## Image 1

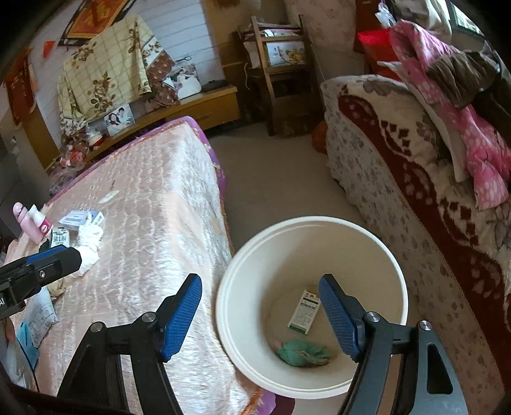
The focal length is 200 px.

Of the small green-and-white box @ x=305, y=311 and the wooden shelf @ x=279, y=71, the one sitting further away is the wooden shelf.
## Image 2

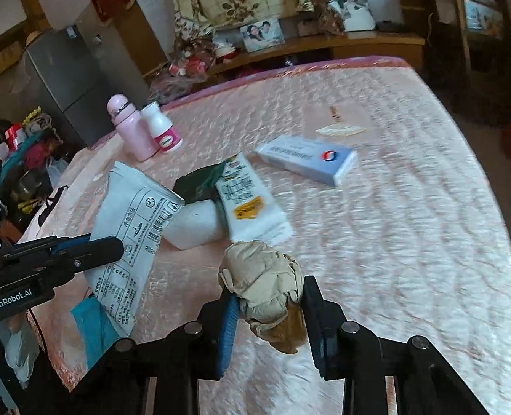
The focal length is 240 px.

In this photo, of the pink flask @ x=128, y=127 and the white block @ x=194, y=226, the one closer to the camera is the white block.
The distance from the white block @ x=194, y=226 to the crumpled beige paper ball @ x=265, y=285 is 13.9 centimetres.
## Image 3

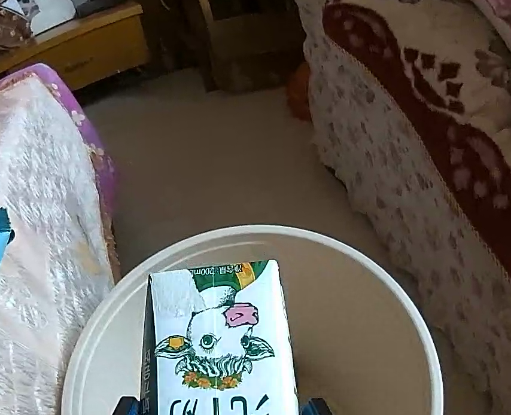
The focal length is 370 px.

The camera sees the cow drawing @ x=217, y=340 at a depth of 10.4 centimetres.
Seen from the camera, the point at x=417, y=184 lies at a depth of 50.7 centimetres.
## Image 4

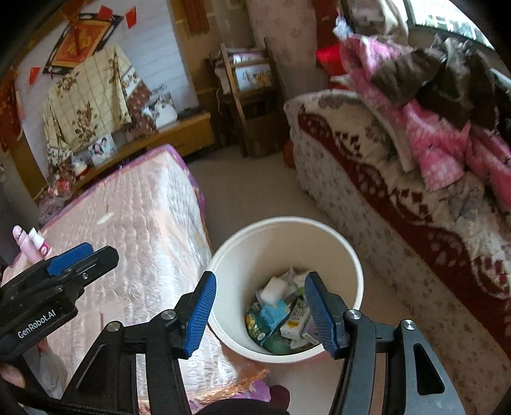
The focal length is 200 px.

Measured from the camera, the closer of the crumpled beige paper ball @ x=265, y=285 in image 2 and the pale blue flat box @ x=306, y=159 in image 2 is the crumpled beige paper ball.
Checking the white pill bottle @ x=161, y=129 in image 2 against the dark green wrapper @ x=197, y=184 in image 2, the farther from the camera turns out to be the white pill bottle.
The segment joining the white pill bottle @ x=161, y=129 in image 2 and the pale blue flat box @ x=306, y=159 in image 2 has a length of 30.4 centimetres.
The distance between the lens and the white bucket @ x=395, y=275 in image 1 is 21.7 centimetres.
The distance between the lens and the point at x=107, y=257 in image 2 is 12.9 centimetres.
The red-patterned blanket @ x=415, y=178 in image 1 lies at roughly 31.6 centimetres from the camera.
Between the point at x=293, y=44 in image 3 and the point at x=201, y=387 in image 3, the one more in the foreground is the point at x=201, y=387 in image 3.
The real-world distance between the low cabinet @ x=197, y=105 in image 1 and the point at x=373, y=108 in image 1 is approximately 116.4 centimetres.
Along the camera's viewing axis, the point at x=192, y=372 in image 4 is 15.3 centimetres out.
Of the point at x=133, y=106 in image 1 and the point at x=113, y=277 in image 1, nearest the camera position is the point at x=113, y=277 in image 1.
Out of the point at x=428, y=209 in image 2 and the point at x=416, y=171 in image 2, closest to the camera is the point at x=428, y=209 in image 2.
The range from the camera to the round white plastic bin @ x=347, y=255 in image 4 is 30.2 centimetres.
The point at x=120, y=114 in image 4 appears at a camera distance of 101.9 centimetres.
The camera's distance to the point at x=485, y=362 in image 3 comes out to 42.9 centimetres.
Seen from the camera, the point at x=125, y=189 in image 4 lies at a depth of 48.7 centimetres.
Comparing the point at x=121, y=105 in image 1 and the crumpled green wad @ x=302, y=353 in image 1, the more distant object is the point at x=121, y=105 in image 1.
